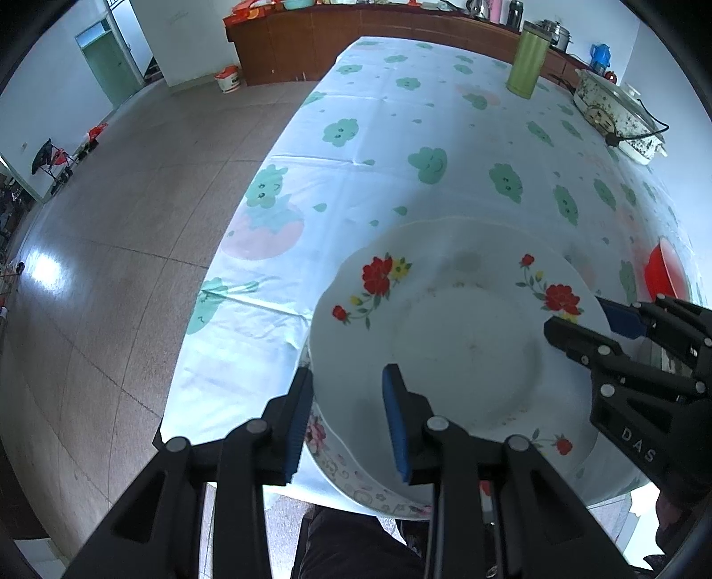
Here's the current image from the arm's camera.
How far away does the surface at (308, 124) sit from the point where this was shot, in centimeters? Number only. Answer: 30.8
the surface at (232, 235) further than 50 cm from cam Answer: no
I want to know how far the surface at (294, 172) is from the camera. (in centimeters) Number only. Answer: 27.3
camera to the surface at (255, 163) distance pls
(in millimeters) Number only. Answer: 1433
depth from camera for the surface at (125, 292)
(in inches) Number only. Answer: 47.3
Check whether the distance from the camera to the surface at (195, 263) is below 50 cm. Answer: no
